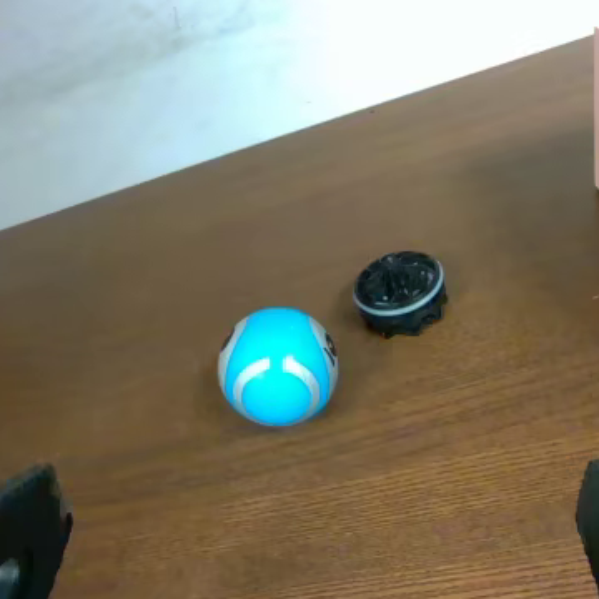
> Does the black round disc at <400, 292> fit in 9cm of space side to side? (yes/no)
Yes.
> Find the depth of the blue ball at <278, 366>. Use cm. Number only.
25.0
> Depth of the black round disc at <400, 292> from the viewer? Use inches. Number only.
12.0
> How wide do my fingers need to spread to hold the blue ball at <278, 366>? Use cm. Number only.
5.7
